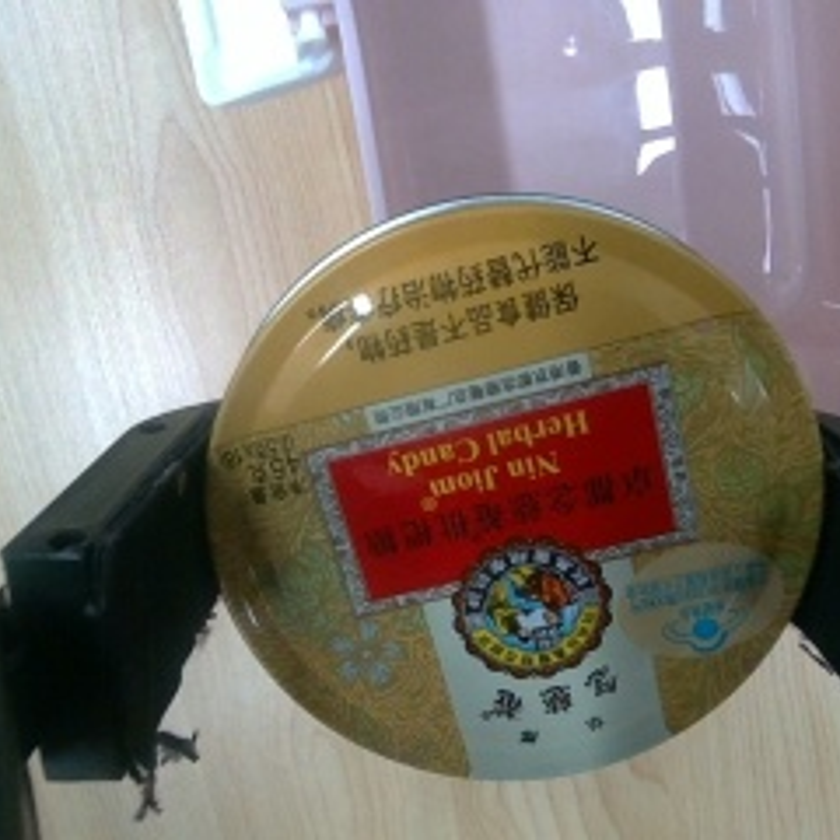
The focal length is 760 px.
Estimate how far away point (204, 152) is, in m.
0.249
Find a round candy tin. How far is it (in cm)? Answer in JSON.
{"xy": [512, 481], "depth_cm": 8.1}
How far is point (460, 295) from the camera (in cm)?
7.6
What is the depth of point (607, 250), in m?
0.075
